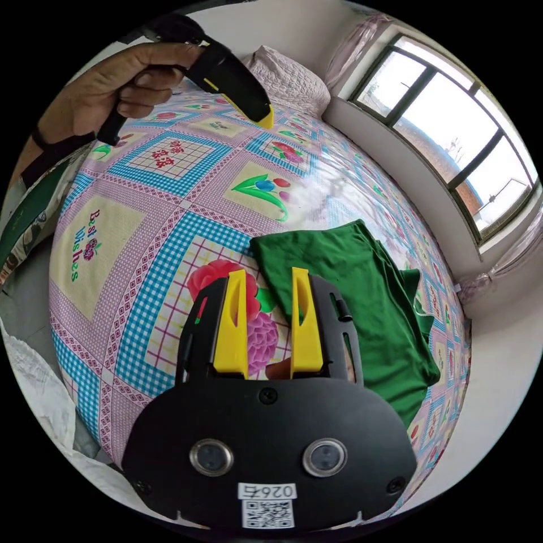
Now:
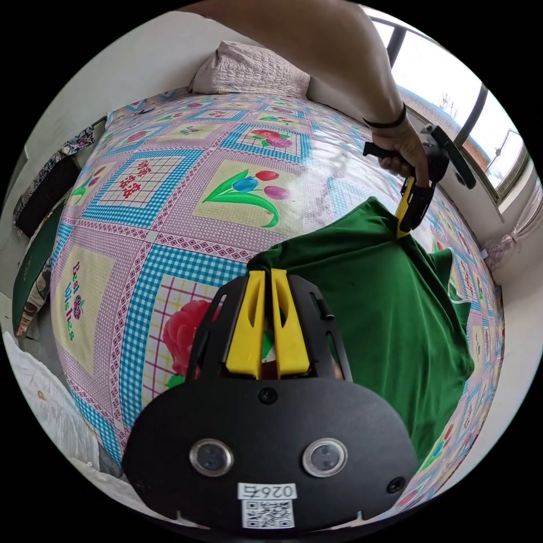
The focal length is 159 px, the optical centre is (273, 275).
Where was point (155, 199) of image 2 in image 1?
[189, 177]
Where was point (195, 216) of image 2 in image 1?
[224, 198]
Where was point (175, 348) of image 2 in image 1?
[197, 294]
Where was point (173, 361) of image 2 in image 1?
[193, 305]
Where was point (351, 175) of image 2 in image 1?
[346, 197]
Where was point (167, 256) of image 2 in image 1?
[199, 222]
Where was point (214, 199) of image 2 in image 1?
[240, 190]
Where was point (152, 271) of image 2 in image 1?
[185, 230]
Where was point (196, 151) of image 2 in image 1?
[225, 146]
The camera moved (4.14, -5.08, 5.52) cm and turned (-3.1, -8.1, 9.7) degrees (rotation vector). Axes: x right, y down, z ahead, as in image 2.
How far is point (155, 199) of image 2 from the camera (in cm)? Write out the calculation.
Match in image 1: (189, 177)
Lens distortion: too large to triangulate
Estimated depth ≈ 21.0 cm
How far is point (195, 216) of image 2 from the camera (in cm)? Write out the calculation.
Match in image 1: (224, 198)
Lens distortion: too large to triangulate
Estimated depth ≈ 20.7 cm
